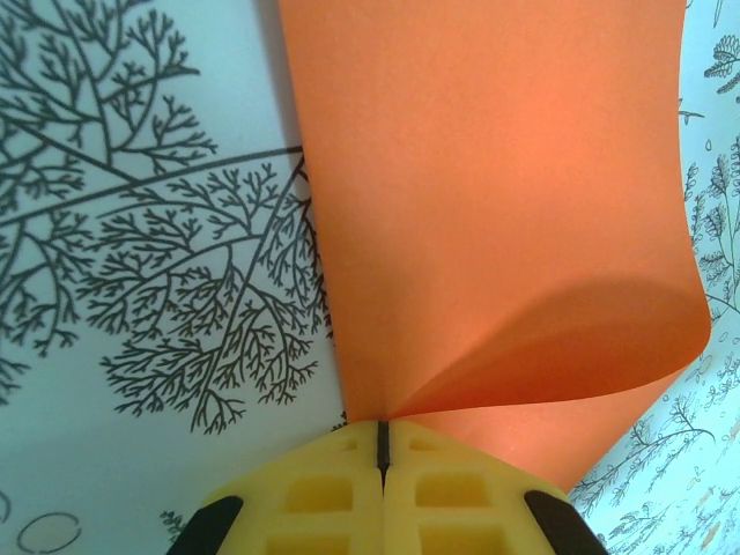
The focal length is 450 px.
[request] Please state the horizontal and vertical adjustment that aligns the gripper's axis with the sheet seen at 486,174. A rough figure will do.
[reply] It's 0.02 m to the right and 0.05 m up.
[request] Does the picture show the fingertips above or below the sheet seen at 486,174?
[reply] The fingertips appear below the sheet seen at 486,174 in the picture.
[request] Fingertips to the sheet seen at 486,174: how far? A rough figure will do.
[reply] 0.06 m in a straight line.
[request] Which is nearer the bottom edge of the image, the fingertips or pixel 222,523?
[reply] Pixel 222,523 is closer to the bottom edge than the fingertips.
